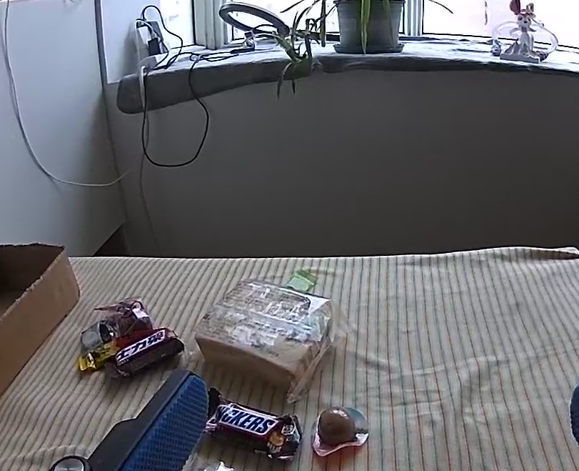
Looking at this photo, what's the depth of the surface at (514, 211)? 82 centimeters.
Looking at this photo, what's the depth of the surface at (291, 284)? 46 centimeters.
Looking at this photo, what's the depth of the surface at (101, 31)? 81 centimeters.
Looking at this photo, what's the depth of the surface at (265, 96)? 81 centimeters.
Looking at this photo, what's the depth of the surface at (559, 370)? 30 centimeters.
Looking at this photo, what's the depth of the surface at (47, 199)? 72 centimeters.
